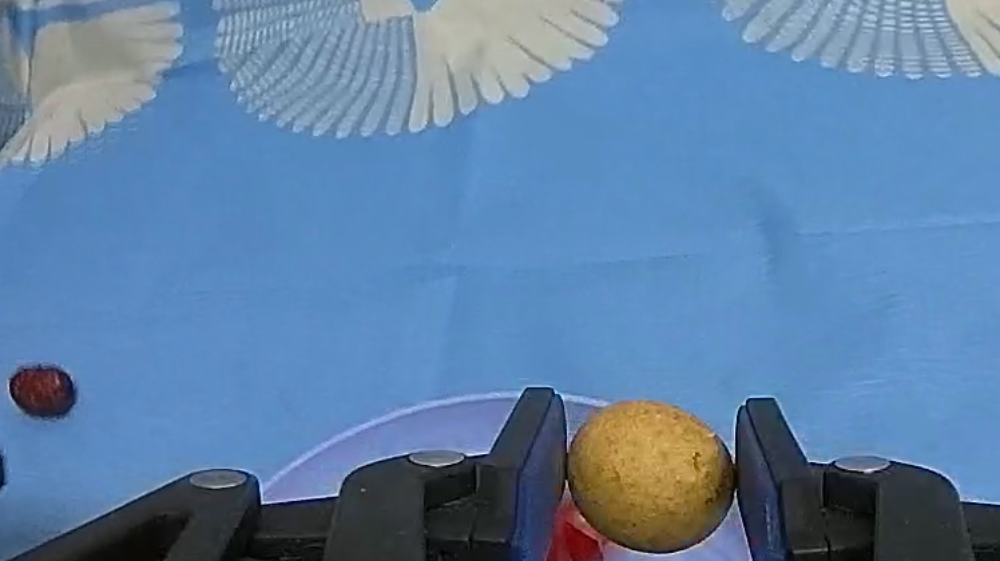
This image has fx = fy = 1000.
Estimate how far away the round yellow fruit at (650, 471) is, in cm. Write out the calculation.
Actual size ~ 2.1 cm
Edges: (650, 401), (650, 552)
Size in pixels = 552 - 401 = 151 px
Depth = focal length * actual size / size in pixels = 1000 * 2.1 / 151 = 13.9 cm
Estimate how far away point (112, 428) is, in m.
0.372
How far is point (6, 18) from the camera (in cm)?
58.4
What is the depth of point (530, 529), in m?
0.104
